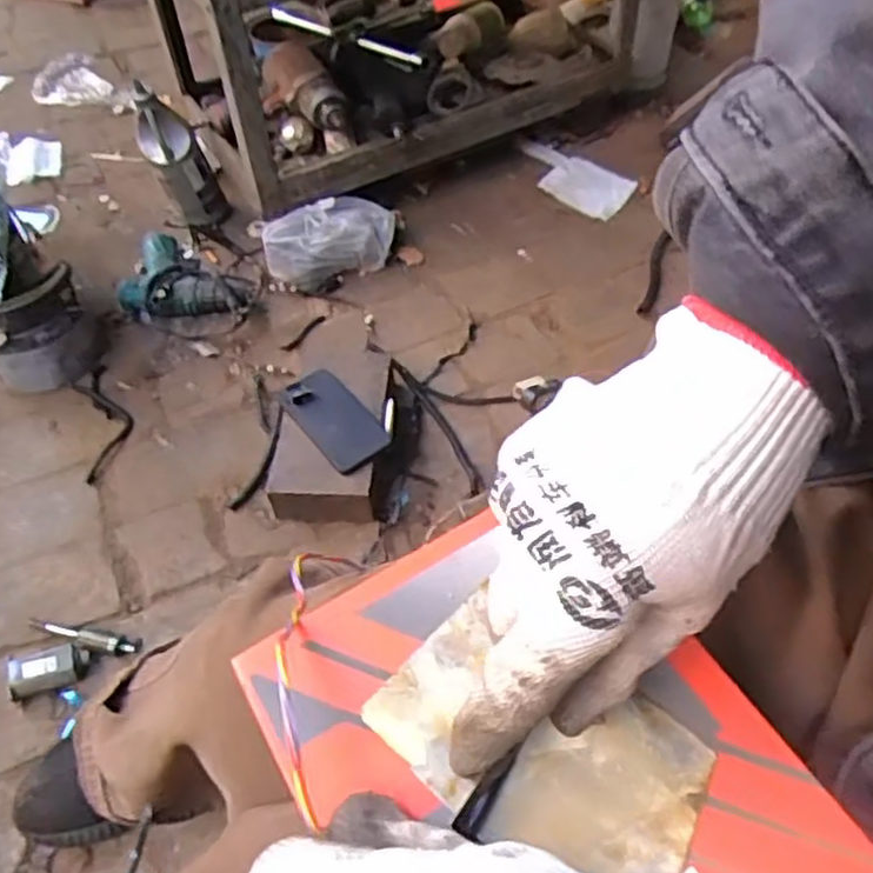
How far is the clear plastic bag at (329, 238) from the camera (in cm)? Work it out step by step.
Opposite edges: (265, 260), (397, 220)
Actual size parallel to the image plane ≈ 19.7 cm
Apparent size = √((397 - 265)² + (260 - 220)²) = 138 px
Focal length ≈ 810 px
Depth = focal length × actual size / apparent size = 810 × 19.7 / 138 = 115.6 cm
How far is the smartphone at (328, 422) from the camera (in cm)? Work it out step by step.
Opposite edges: (301, 378), (372, 461)
Actual size parallel to the image plane ≈ 12.9 cm
Apparent size = √((372 - 301)² + (461 - 378)²) = 109 px
Depth = focal length × actual size / apparent size = 810 × 12.9 / 109 = 95.9 cm
